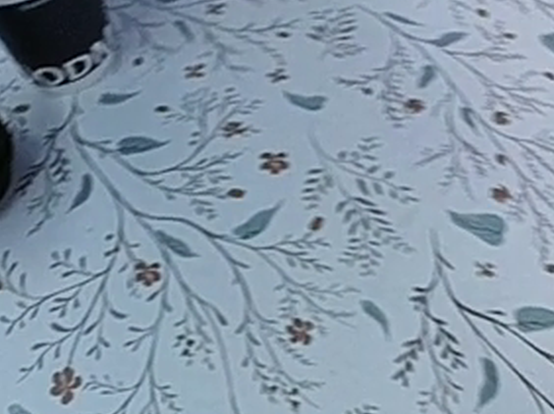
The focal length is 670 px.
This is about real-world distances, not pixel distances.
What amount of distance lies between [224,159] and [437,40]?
16.5cm

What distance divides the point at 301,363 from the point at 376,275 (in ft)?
0.20

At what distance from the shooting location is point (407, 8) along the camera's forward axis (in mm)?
448

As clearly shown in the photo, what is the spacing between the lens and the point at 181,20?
45.8cm

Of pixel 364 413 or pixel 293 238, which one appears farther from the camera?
pixel 293 238

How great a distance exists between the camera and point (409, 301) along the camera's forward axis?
332mm

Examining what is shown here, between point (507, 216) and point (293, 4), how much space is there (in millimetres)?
213

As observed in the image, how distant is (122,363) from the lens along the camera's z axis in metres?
0.33

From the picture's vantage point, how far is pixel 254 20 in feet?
1.48

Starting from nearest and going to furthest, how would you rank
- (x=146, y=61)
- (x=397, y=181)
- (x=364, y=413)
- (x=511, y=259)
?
1. (x=364, y=413)
2. (x=511, y=259)
3. (x=397, y=181)
4. (x=146, y=61)

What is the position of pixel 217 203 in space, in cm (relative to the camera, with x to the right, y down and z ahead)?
(-3.3, -0.2, 37.2)

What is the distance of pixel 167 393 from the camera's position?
0.32m

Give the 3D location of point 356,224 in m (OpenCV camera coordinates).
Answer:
(0.043, 0.009, 0.358)

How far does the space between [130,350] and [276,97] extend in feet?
0.59

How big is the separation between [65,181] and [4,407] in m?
0.14

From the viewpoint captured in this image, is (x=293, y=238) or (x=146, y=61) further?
(x=146, y=61)

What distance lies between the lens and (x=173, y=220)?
14.50 inches

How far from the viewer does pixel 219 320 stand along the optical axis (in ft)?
1.10

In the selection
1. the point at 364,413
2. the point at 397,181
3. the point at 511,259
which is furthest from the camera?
the point at 397,181

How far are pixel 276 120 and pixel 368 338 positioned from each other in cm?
14.7

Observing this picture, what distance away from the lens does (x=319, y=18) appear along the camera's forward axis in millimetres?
447

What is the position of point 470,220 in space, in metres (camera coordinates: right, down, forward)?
(0.105, 0.006, 0.354)
